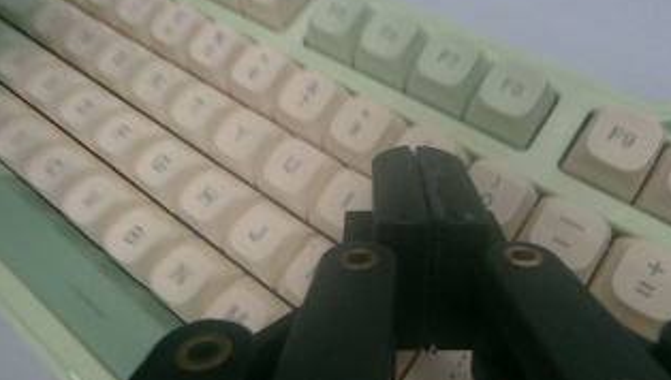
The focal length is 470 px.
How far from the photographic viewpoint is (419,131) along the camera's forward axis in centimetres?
11.5

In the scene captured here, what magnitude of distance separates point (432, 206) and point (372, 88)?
6.2 cm

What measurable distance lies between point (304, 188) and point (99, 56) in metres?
0.090

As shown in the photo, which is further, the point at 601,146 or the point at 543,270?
the point at 601,146

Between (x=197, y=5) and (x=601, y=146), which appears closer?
(x=601, y=146)

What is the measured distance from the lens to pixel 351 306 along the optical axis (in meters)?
0.062

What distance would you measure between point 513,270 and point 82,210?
0.115 meters

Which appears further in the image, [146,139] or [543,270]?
[146,139]

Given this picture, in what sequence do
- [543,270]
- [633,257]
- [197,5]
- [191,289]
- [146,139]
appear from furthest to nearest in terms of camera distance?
1. [197,5]
2. [146,139]
3. [191,289]
4. [633,257]
5. [543,270]

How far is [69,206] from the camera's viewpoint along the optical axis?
5.25 inches

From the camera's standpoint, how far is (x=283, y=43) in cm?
14.9

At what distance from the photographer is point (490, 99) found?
11.3cm

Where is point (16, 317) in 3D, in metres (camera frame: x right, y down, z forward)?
(-0.083, 0.033, 0.130)

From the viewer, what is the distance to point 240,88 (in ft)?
0.450

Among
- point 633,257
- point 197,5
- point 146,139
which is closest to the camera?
point 633,257

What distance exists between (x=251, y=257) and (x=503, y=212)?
0.061 meters

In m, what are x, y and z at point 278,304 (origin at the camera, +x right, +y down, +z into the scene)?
(-0.013, 0.027, 0.111)

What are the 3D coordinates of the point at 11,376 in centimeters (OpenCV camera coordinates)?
(-9.5, 5.5, 14.6)

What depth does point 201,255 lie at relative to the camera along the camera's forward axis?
0.119 metres

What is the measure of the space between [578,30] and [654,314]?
118 mm

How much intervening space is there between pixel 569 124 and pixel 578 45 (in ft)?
0.214

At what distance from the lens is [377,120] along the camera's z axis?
11.9 centimetres

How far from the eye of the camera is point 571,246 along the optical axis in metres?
0.095
